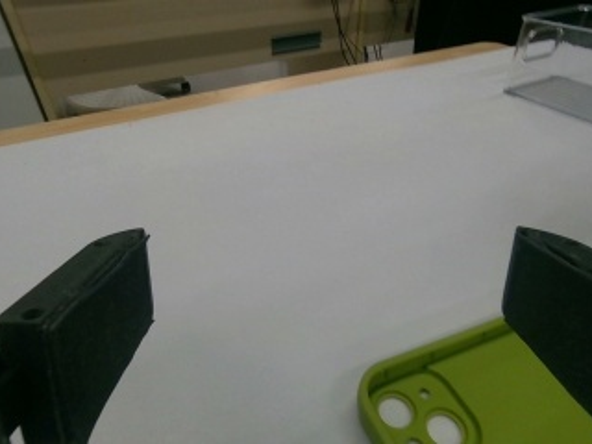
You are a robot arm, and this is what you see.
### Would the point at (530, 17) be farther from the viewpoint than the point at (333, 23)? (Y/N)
N

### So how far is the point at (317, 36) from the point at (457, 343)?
roughly 157.8 cm

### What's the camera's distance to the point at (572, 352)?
roughly 7.9 cm

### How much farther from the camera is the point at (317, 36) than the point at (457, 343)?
roughly 137.6 cm

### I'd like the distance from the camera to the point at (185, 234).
roughly 24.4 cm

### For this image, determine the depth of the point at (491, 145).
roughly 33.4 cm

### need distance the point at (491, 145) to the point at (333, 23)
roughly 140.5 cm

